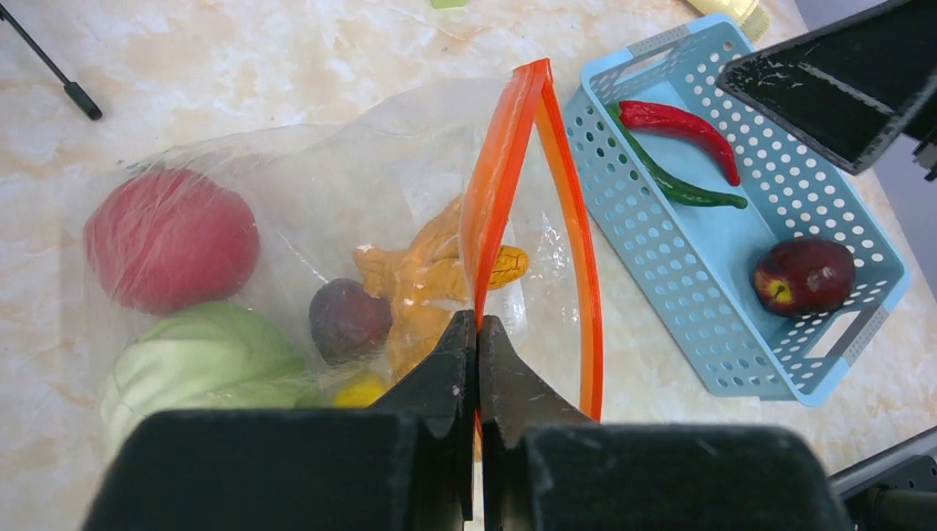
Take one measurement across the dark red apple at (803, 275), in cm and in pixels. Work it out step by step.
True span ≈ 6.8 cm
Edges: (798, 237), (809, 313)
Span in the image = √((809 − 798)² + (313 − 237)²) = 77 px
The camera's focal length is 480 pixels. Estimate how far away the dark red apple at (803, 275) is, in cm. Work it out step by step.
Depth = focal length × true span ÷ span in the image = 480 × 6.8 ÷ 77 = 42.4 cm
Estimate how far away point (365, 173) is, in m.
0.354
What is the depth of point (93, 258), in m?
0.277
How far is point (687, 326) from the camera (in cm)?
38.5
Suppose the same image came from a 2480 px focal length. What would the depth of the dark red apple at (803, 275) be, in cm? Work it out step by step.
Depth = focal length × true span ÷ span in the image = 2480 × 6.8 ÷ 77 = 219.0 cm
